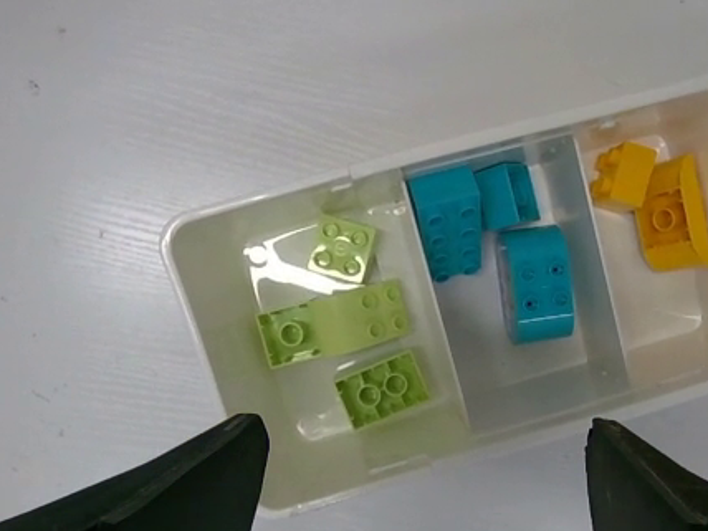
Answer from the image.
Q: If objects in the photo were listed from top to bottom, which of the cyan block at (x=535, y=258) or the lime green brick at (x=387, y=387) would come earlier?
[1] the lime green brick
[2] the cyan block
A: 2
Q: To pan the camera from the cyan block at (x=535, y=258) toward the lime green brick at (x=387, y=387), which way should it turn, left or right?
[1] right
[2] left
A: 2
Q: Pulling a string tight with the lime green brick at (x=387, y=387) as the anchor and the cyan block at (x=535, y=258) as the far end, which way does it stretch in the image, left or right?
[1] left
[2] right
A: 2
